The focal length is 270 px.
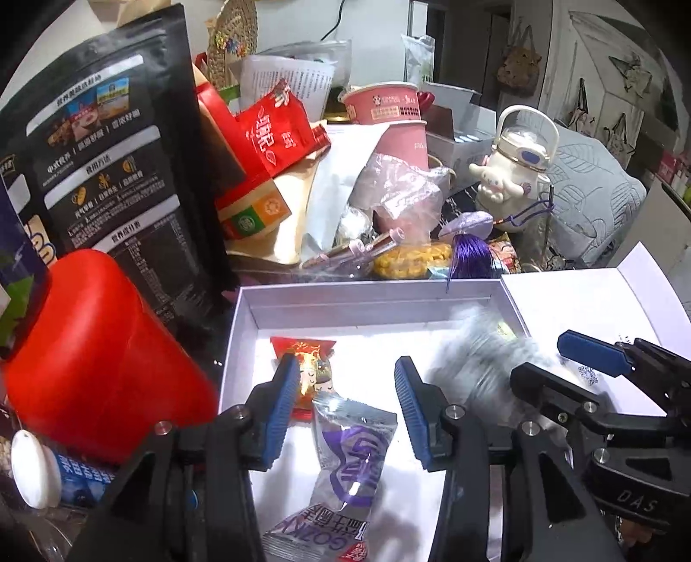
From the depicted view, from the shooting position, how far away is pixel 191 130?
0.121 meters

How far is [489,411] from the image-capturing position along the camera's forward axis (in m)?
0.118

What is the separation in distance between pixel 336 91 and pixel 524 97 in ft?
6.569

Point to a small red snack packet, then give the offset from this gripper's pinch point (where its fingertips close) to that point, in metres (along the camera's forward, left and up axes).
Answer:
(305,350), offset (0.059, 0.028, -0.008)

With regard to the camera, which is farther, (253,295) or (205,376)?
(253,295)

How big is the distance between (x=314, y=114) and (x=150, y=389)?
330 mm

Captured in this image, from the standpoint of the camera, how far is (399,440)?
0.570 feet

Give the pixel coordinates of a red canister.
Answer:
[95,350]

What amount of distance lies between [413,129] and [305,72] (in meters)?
0.158

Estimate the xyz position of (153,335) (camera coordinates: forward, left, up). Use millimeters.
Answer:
(105, 94, -21)

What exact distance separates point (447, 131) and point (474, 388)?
1.151 ft

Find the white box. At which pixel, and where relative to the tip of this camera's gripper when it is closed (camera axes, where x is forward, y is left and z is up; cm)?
(346, 298), offset (7.7, -0.2, 3.0)

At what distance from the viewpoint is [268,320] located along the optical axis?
0.725 ft

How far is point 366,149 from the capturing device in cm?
21.1

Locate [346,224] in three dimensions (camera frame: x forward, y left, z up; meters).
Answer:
(0.214, -0.002, 0.056)

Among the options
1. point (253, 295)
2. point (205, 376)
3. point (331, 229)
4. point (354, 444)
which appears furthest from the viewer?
point (331, 229)

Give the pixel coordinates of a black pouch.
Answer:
(117, 182)

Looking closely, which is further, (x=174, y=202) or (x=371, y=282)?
(x=371, y=282)

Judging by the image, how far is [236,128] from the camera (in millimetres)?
139

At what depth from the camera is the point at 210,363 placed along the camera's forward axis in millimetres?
208

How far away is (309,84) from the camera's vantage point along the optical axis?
25.0 centimetres
